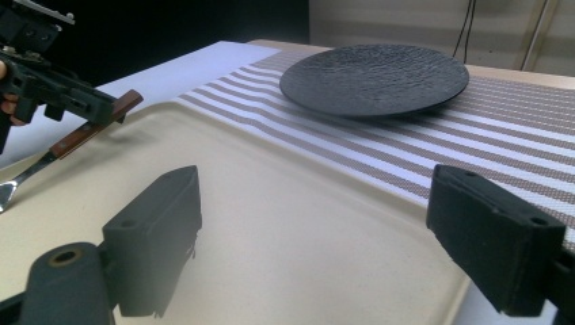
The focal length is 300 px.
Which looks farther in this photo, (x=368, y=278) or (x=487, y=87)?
(x=487, y=87)

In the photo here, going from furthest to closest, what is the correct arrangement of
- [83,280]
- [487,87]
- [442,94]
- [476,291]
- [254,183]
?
[487,87], [442,94], [254,183], [476,291], [83,280]

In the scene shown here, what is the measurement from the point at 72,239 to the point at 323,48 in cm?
50.3

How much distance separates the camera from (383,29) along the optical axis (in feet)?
4.630

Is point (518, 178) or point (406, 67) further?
point (406, 67)

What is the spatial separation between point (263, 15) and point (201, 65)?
70.9 cm

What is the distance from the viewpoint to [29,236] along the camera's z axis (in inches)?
8.84

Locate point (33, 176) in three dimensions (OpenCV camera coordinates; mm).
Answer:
(-253, 15, 292)

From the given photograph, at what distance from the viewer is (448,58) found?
0.345 metres

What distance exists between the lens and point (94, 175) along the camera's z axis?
282 mm

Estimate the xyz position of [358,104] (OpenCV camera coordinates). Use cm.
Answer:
(7.4, -5.9, 30.6)

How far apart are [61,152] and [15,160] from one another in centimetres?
9.6

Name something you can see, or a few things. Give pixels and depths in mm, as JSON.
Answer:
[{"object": "fork", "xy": [87, 127], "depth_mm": 296}]

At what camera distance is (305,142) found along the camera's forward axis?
282 millimetres

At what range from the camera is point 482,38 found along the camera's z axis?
3.982ft

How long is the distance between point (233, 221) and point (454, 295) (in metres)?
0.139

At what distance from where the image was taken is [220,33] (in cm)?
98.5

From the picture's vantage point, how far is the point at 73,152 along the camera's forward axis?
32.3 centimetres
